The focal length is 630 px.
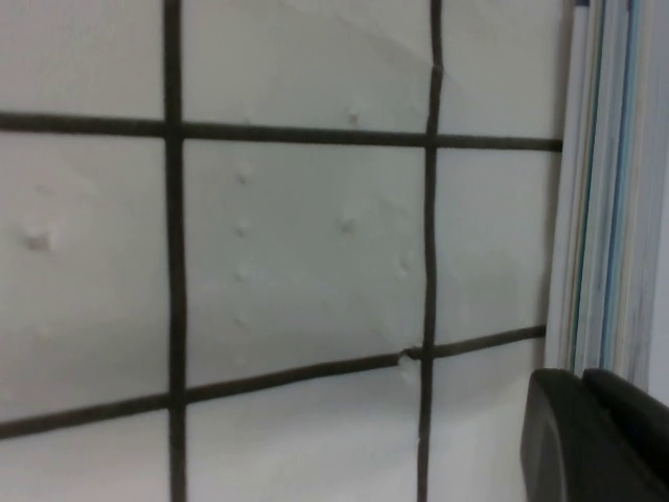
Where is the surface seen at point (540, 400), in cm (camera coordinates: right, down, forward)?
(3.5, 2.3, 10.4)

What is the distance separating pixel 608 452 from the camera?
0.270ft

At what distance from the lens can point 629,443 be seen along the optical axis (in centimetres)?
8.7

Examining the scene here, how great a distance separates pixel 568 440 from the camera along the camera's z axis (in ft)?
0.28

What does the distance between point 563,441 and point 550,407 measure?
11 millimetres

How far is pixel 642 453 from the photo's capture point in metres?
0.09

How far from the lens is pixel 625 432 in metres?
0.09

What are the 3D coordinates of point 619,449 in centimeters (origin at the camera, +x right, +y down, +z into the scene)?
(3.8, 2.5, 8.3)

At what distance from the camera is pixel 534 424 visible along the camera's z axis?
109 mm

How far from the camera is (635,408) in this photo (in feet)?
0.31

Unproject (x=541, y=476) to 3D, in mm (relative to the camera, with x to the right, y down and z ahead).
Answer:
(34, 35, 102)

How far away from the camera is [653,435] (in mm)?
88

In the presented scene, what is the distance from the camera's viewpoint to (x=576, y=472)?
0.08m
